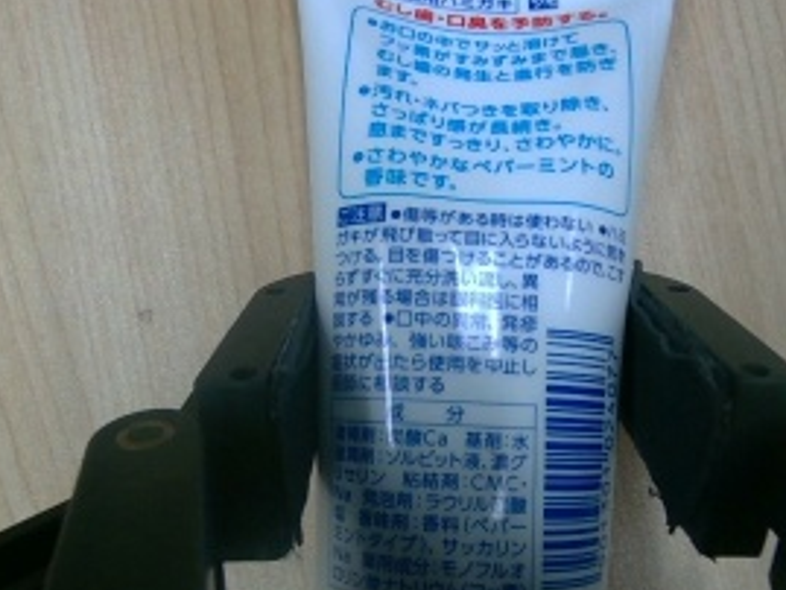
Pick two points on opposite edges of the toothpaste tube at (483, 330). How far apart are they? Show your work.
Actual size: about 4.1 cm
Edges: (319, 330), (623, 330)
Size in the image = 623 - 319 = 304 px
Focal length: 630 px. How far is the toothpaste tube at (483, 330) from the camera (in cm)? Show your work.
Depth = focal length * actual size / size in the image = 630 * 4.1 / 304 = 8.5 cm
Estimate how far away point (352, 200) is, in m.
0.084
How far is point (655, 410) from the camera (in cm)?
8.5
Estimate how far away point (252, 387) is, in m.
0.070
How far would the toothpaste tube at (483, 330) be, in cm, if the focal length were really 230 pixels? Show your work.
Depth = focal length * actual size / size in the image = 230 * 4.1 / 304 = 3.1 cm
